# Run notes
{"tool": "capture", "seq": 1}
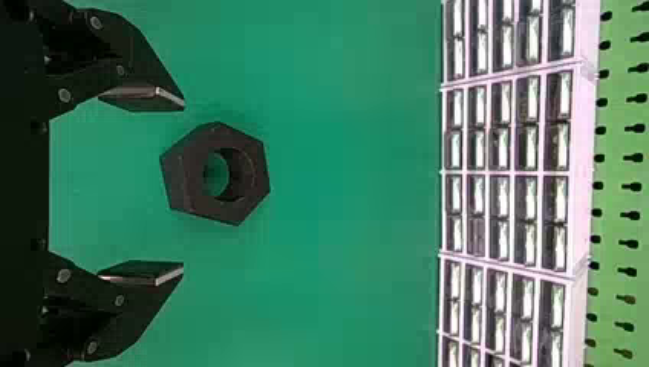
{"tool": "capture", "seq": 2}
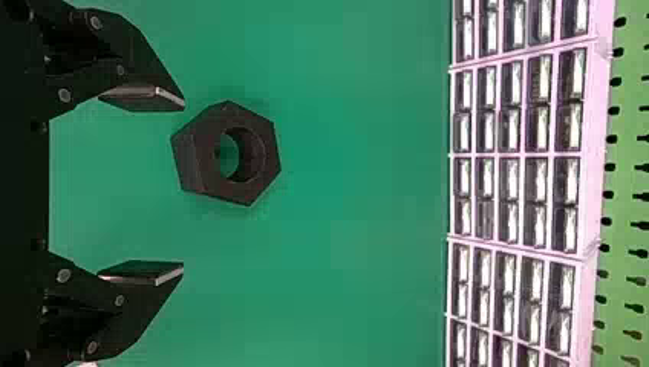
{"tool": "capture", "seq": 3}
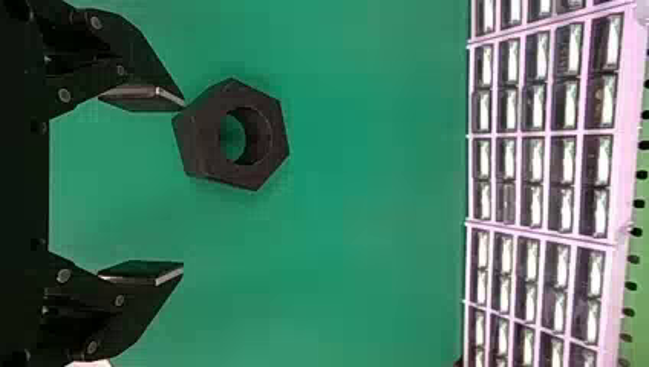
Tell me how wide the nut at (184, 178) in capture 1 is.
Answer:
3.7 inches.
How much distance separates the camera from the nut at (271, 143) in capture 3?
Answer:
11.7 inches.
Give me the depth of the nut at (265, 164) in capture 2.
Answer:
12.4 inches.
